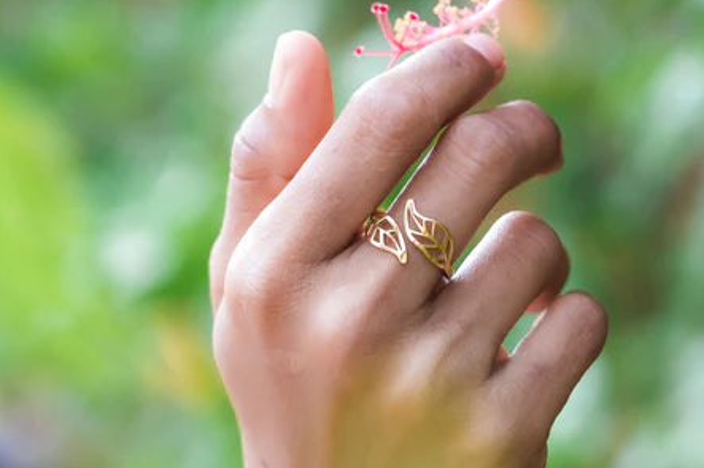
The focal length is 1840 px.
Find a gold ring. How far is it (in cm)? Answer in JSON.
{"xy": [429, 238], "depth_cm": 40.1}
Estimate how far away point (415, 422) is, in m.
0.407
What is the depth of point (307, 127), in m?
0.426
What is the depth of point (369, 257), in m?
0.400
